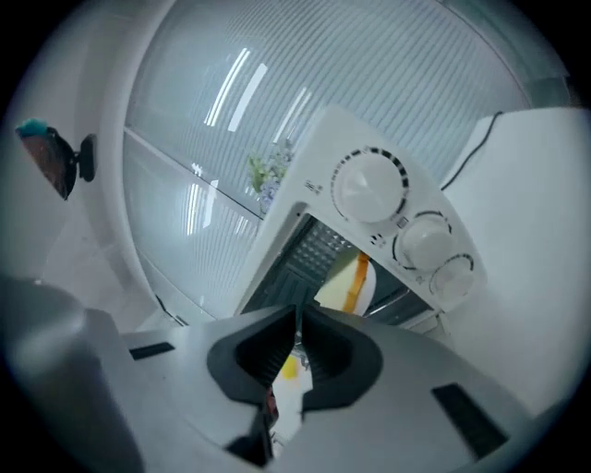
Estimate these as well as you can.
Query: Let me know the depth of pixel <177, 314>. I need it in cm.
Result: 157.1 centimeters
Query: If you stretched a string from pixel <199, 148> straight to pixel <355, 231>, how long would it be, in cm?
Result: 59.9 centimeters
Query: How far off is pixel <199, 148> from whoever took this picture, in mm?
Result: 405 millimeters
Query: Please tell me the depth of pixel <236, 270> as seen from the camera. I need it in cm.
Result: 62.1 centimeters
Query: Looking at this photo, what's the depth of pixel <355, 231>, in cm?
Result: 10.6 centimeters
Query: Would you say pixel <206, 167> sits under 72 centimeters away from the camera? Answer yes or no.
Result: Yes
